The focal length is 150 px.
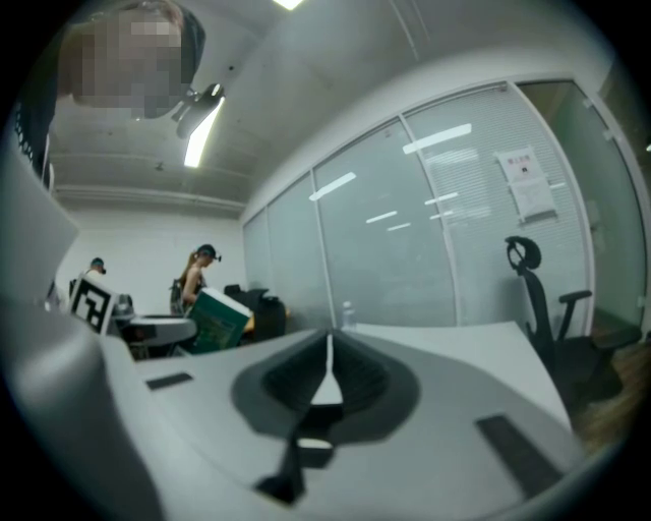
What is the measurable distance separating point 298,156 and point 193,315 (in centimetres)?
224.3

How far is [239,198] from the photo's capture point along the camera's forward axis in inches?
122.49

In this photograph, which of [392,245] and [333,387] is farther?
[392,245]

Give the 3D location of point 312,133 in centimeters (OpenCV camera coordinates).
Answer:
(-22.8, -161.8, 167.6)

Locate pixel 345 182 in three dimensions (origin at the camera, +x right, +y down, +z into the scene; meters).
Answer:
(0.147, -0.725, 1.391)

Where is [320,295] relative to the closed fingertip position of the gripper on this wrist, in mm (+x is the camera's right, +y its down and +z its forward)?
(-92, 357, 1502)

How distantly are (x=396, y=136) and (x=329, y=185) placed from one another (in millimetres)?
792

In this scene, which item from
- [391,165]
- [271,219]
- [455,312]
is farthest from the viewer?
[271,219]

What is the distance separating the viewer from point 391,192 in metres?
1.12

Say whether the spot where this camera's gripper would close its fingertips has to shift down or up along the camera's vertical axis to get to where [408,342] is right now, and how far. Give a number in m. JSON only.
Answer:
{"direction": "down", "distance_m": 0.353}

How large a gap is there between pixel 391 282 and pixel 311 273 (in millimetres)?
878

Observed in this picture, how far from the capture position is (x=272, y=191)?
88.60 inches

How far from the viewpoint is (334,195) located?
4.847 feet

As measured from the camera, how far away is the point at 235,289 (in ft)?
9.00

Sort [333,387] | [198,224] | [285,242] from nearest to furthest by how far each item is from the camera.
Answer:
1. [333,387]
2. [285,242]
3. [198,224]

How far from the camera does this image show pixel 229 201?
2621 mm

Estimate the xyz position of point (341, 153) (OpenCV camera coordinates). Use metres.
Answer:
(0.115, -1.085, 1.409)

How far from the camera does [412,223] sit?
1.02 meters

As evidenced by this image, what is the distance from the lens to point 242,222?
9.985 feet

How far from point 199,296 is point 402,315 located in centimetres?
122.8

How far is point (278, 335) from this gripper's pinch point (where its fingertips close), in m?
0.86

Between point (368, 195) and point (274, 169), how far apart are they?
1.85 meters

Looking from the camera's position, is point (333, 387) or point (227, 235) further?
point (227, 235)

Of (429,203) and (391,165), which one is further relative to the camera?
(391,165)

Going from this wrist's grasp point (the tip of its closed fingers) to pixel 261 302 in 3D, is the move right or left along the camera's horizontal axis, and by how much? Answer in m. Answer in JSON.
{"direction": "left", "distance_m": 0.449}

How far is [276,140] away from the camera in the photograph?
2233 mm

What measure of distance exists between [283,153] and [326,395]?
9.145 feet
